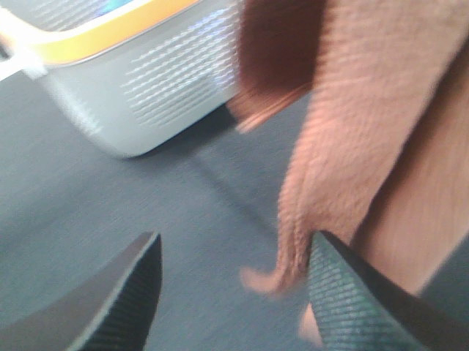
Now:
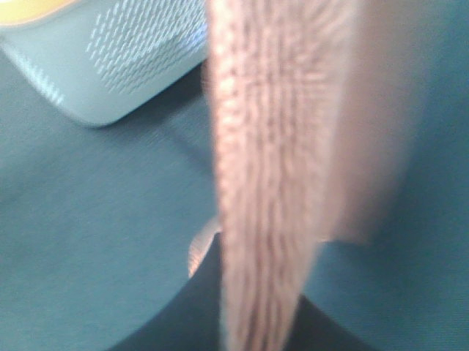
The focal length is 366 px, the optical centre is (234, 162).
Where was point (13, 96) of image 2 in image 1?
[47, 127]
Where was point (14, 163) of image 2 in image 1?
[44, 194]
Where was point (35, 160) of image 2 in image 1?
[65, 191]
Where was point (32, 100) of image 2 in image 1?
[65, 131]
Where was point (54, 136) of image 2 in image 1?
[85, 167]
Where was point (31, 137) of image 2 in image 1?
[62, 168]
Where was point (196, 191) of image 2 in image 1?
[224, 226]
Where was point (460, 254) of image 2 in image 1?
out of view
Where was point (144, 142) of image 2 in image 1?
[172, 174]
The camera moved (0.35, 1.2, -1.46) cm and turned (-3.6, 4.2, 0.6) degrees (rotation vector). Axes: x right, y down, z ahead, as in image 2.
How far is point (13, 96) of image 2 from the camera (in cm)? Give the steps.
In image 1: (47, 127)
Lens distortion: small
Corrected for the turn = (47, 127) rotated by (3.6, -4.2, -0.6) degrees = (10, 104)
Parallax in y = 104 - 96 = 8 px, too small to triangulate
Depth ≈ 49.9 cm
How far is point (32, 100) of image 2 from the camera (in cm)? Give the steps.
In image 1: (65, 131)
Lens distortion: small
Corrected for the turn = (65, 131) rotated by (3.6, -4.2, -0.6) degrees = (29, 108)
Parallax in y = 108 - 100 = 8 px, too small to triangulate
Depth ≈ 49.3 cm
